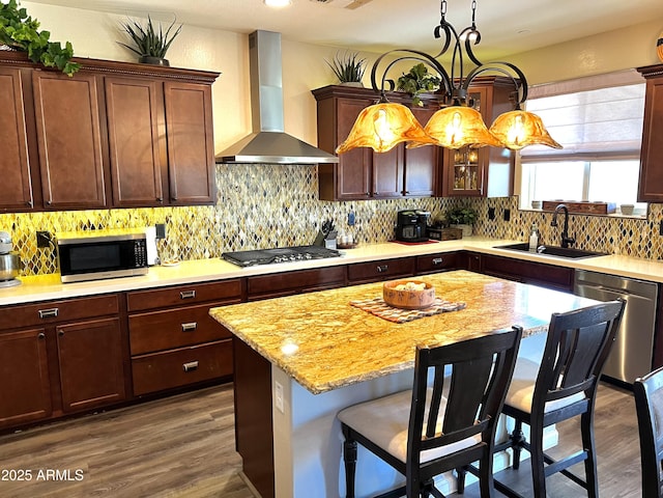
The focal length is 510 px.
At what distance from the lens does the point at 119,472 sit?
9.23 ft

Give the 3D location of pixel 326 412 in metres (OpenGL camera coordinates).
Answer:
(-0.02, -0.70, -2.16)

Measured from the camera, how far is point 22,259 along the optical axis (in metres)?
3.60

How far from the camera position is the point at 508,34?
434 centimetres

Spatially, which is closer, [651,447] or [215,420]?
[651,447]

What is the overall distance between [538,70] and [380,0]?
2148 millimetres

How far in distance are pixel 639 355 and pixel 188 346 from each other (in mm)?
3236

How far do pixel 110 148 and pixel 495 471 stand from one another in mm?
3187

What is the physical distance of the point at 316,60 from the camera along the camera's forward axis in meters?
4.65

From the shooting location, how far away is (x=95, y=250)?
3.44 meters

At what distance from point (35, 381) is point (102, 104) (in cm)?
187

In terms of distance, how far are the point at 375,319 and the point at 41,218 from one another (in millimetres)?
2636

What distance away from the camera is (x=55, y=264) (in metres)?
3.74

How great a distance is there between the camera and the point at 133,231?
3582mm

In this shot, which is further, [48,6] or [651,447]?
[48,6]

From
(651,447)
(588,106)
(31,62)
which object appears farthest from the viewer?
(588,106)

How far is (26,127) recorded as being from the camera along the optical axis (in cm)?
324

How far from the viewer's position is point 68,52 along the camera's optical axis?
3.21 m

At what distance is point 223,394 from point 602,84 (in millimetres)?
4029

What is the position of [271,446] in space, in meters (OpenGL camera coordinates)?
(-0.27, -0.89, -2.28)

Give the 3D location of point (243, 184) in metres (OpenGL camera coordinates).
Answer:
(-0.76, 0.56, -4.41)

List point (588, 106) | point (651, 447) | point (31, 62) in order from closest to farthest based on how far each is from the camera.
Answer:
point (651, 447), point (31, 62), point (588, 106)

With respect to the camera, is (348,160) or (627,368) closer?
(627,368)
